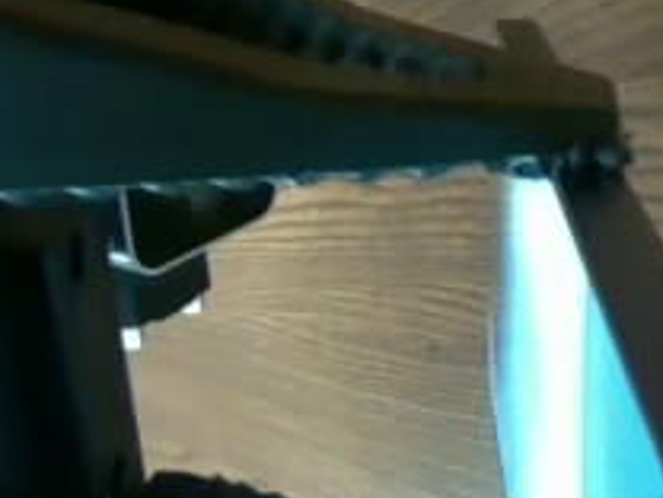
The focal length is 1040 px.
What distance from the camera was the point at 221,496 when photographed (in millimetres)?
183

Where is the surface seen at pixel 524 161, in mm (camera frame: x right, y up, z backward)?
(21, 10, -114)

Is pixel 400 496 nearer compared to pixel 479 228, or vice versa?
pixel 479 228

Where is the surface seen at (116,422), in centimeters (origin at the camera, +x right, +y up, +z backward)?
(-3.4, -2.8, -17.5)

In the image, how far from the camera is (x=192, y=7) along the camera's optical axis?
0.130 metres

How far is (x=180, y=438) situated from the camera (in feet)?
2.192

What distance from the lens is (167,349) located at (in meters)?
0.640

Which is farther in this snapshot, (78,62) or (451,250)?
(451,250)

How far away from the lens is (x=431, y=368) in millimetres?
374

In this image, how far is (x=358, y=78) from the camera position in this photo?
0.346 feet

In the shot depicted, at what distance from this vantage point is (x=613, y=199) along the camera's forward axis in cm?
10.4

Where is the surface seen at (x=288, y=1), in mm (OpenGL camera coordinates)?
(-4, 28, -126)

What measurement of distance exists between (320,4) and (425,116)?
0.090 ft

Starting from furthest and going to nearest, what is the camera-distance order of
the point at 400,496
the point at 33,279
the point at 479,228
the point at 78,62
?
the point at 400,496
the point at 479,228
the point at 33,279
the point at 78,62

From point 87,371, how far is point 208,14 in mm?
61

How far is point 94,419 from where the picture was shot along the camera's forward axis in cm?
16.5

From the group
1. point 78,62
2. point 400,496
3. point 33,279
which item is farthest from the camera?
point 400,496

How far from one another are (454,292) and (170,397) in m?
0.347

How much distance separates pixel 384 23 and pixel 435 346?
253 mm

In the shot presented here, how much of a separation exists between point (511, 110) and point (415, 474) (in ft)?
1.027

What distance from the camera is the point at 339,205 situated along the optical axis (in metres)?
0.408

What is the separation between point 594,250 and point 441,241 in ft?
0.841
